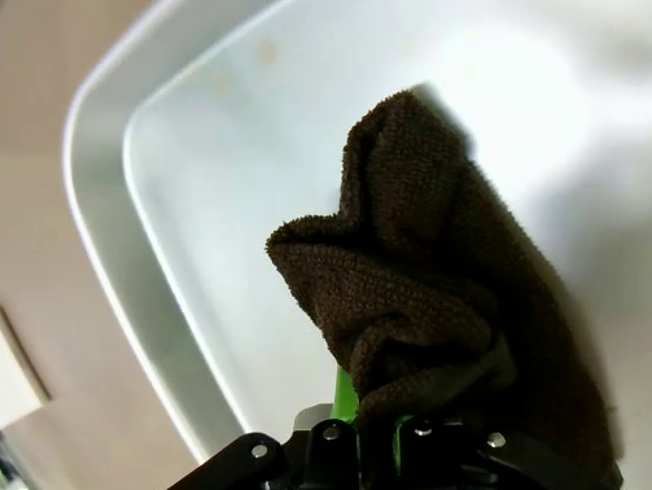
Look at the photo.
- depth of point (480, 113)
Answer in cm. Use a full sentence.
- The estimated depth of point (480, 113) from the camera is 12.3 centimetres.
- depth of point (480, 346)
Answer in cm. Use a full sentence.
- The estimated depth of point (480, 346) from the camera is 11.3 centimetres.
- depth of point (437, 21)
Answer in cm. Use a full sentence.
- The estimated depth of point (437, 21) from the camera is 11.9 centimetres.
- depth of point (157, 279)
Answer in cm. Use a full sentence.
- The estimated depth of point (157, 279) from the camera is 21.3 centimetres.
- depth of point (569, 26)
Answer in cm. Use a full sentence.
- The estimated depth of point (569, 26) from the camera is 10.2 centimetres.
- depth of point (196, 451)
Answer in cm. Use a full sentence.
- The estimated depth of point (196, 451) from the camera is 21.4 centimetres.
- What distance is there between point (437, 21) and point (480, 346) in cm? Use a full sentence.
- Going straight from point (437, 21) to point (480, 346) covers 8.9 centimetres.
